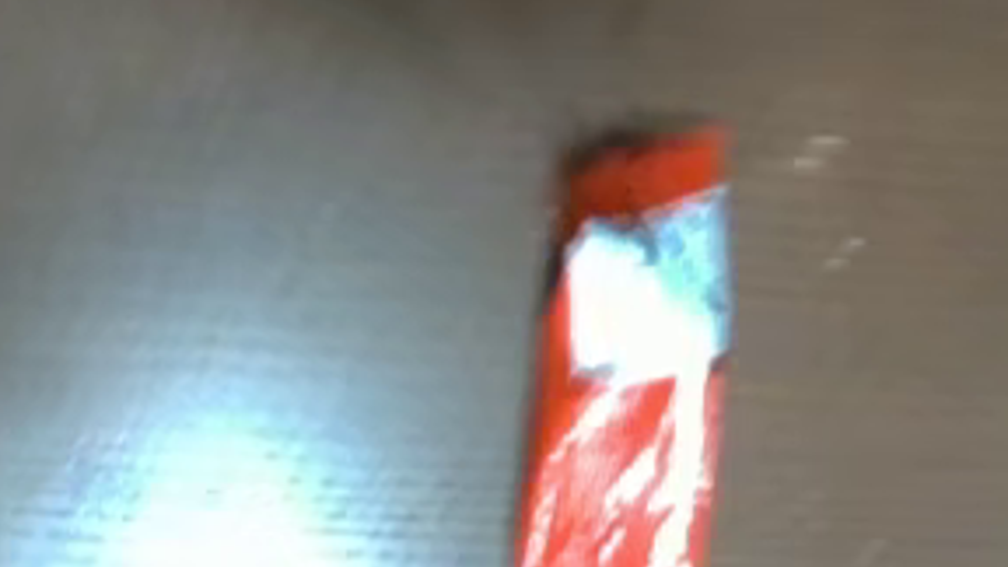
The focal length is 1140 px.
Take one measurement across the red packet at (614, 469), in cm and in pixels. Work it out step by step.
Actual size ≈ 3.3 cm
Endpoints: (531, 460), (712, 480)
Size in pixels = sqrt((712 - 531)^2 + (480 - 460)^2) = 182 px
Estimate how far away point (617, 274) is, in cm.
18.1
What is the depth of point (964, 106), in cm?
18.0
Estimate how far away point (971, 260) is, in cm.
19.0
